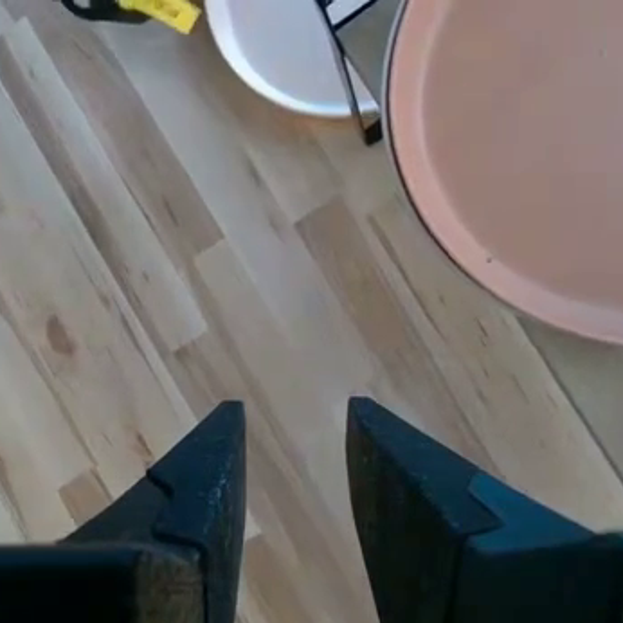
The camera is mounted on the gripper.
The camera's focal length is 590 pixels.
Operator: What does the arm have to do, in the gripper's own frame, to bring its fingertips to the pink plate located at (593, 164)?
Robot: 12.5 cm to the right; 3.5 cm up; 13.7 cm forward
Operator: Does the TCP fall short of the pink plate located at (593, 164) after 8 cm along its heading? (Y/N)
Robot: Y
